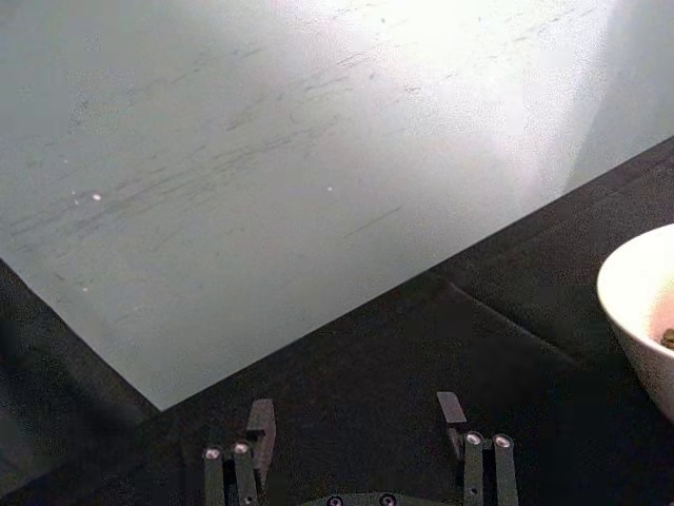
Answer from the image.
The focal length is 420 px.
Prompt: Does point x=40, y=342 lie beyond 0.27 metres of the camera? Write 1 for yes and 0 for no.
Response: 1

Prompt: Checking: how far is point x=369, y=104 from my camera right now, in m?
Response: Roughly 0.680 metres from the viewpoint.

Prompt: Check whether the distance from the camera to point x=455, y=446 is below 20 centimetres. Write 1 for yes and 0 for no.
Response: 1

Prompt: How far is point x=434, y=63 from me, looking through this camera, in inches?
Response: The depth is 27.4 inches.

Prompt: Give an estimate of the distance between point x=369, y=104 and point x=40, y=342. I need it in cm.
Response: I'd say 58.2 centimetres.

